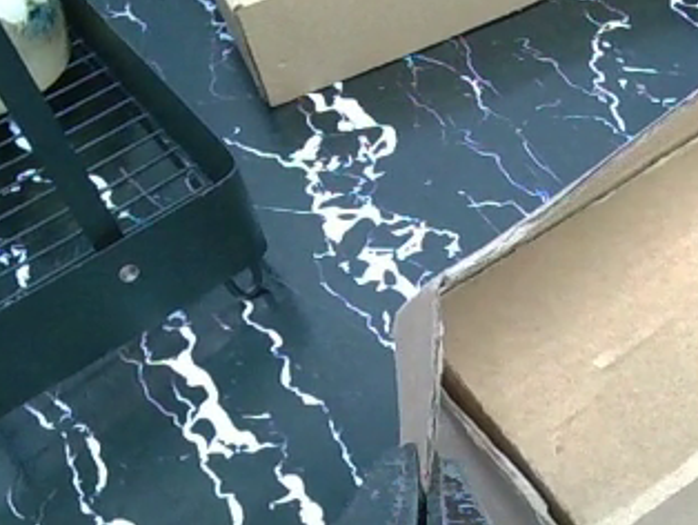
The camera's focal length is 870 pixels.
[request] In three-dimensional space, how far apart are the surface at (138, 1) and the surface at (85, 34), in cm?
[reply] Straight line: 6 cm.
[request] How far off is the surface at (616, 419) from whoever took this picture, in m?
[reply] 0.15 m, roughly.
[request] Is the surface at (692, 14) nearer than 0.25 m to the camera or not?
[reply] No
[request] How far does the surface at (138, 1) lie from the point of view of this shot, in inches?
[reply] I'd estimate 22 in.
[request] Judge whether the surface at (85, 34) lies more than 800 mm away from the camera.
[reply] No
